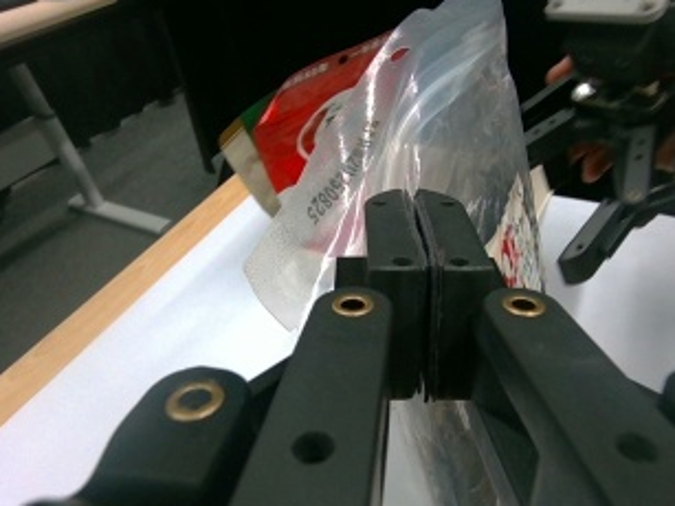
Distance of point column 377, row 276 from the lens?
0.09 metres
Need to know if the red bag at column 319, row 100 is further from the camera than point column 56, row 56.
no
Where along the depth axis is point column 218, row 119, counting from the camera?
1.49 metres
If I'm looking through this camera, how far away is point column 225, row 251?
0.54 metres
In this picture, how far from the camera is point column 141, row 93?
2.52 metres
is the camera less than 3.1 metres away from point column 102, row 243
yes
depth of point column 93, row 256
1.71 metres
